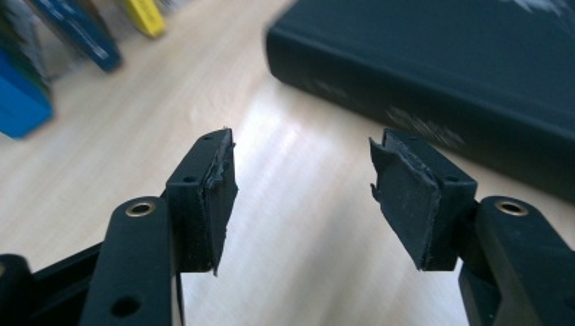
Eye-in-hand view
Question: how much further back is the point at column 251, row 211 compared to the point at column 72, row 315
Use cm. Answer in JSON.
Answer: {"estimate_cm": 9.0}

Question: please estimate depth for the point at column 497, row 98
Use cm. Answer in JSON.
Answer: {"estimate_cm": 11.9}

Question: Which is at a greater distance from the camera, the point at column 456, row 82 or the point at column 369, row 103? Answer in JSON.
Answer: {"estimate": "point at column 369, row 103"}

Question: What's the as-the-crow-flies distance from the point at column 369, row 103 to the point at column 456, row 82? Use cm. Answer in JSON.
Answer: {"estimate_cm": 3.8}

Question: From the point at column 72, row 315, how far is the point at column 497, row 98? Use cm. Answer in JSON.
Answer: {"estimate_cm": 14.7}

Question: I'd like the distance from the camera to the point at column 446, row 134. Use cm. Answer in JSON.
Answer: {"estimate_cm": 13.6}

Question: How far is the point at column 284, row 282 from where the picture was taken? Use cm. Answer in JSON.
Answer: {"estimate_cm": 13.3}

Question: Measure how far the point at column 284, row 282 and the point at column 446, row 134 are from each other. Use cm. Answer in JSON.
Answer: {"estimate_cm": 9.5}

